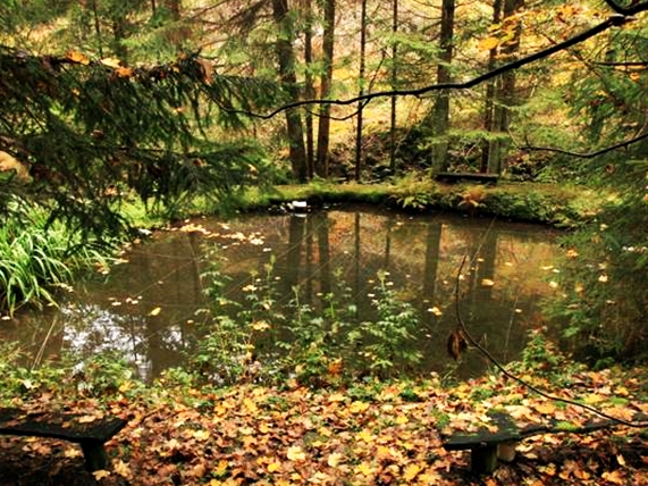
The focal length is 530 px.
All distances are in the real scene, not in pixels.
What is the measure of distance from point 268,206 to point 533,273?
621 cm

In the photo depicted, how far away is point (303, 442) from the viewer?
11.9ft

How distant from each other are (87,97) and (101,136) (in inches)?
9.0

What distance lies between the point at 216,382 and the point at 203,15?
34.1ft

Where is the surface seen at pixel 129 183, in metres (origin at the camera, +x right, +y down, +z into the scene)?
(-1.08, -0.33, 2.95)

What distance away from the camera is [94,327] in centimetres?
592

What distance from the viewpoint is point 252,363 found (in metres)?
5.09

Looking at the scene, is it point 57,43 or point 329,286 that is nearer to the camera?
point 329,286

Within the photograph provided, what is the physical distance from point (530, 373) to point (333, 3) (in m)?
10.1

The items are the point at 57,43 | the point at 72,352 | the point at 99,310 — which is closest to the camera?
the point at 72,352

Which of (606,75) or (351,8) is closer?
(606,75)

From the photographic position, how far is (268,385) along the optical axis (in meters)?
4.77

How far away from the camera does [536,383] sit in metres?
4.26

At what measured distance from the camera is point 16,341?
18.2 feet

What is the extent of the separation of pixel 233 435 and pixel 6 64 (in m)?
2.64

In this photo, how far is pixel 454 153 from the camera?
15123 mm

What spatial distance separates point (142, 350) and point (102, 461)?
8.05ft

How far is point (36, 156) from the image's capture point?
2.71 m

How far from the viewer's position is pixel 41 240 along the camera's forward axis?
6929mm

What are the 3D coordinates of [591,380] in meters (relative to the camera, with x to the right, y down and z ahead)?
(2.11, 1.08, 4.22)

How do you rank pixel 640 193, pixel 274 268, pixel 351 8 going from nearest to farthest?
pixel 640 193 < pixel 274 268 < pixel 351 8

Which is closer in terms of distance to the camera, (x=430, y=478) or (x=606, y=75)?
(x=430, y=478)

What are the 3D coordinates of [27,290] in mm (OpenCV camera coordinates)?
(-3640, 579, 6516)
